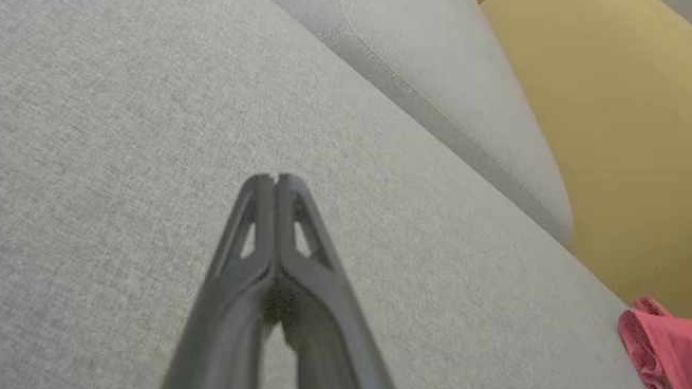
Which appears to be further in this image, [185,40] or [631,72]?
[631,72]

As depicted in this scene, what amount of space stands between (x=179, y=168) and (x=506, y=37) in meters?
1.421

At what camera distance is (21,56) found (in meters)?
0.183

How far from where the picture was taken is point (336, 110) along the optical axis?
0.353 metres

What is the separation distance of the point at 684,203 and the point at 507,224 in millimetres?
516

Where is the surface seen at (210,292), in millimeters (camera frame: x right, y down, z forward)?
(-20, 14, 74)

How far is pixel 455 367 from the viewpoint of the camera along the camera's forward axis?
0.283 m

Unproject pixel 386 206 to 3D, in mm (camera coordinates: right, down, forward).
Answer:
(23, 7, 319)

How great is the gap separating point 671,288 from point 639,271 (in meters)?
0.045

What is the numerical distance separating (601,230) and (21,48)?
0.911 meters

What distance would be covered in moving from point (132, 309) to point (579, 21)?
4.406 feet

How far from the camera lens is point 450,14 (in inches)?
37.96

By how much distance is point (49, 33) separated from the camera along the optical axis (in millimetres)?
200

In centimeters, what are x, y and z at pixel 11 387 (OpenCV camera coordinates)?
(-9.0, 5.3, 13.2)

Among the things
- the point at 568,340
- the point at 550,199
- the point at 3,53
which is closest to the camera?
the point at 3,53

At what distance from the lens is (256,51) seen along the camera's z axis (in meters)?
0.320

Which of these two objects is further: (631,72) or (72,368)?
(631,72)

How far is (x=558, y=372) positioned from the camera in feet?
1.200

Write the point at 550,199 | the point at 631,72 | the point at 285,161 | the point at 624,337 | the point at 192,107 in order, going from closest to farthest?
the point at 192,107 → the point at 285,161 → the point at 624,337 → the point at 550,199 → the point at 631,72

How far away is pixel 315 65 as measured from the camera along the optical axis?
382 millimetres

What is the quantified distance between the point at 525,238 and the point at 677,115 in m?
0.620

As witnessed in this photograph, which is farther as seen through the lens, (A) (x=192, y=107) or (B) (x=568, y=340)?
(B) (x=568, y=340)

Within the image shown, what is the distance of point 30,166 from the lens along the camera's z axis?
16.4cm
